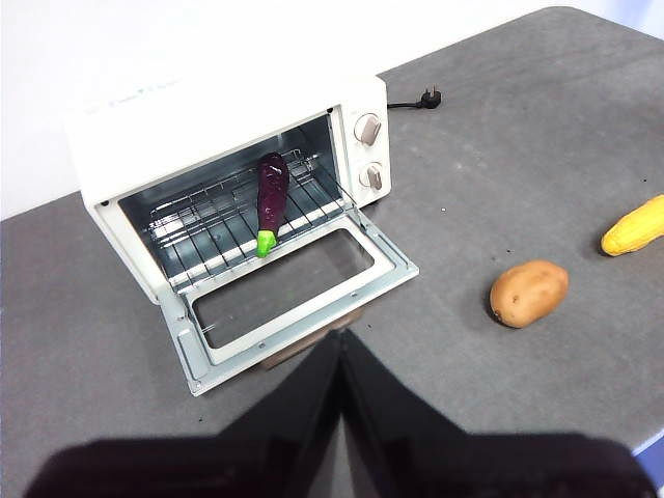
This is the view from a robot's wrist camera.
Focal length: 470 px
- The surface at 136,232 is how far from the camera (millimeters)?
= 524
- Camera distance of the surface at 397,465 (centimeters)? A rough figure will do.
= 6
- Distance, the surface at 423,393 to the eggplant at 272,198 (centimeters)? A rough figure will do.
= 29
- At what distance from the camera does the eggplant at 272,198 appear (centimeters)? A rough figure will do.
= 58
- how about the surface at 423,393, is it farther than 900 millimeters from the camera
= No
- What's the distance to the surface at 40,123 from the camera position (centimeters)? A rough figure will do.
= 75
